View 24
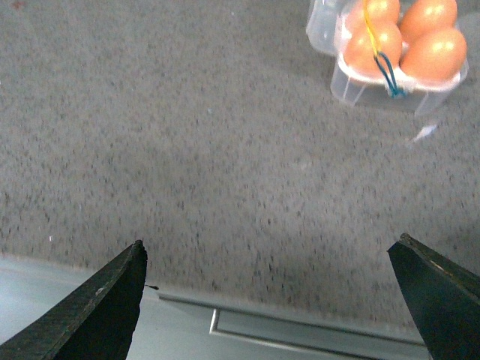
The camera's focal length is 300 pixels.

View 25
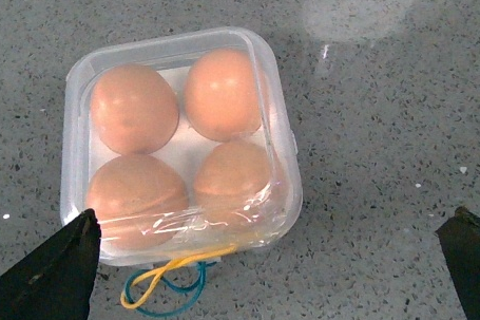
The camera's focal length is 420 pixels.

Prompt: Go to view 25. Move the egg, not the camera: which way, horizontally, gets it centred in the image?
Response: Right

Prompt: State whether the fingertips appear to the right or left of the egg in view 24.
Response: Left

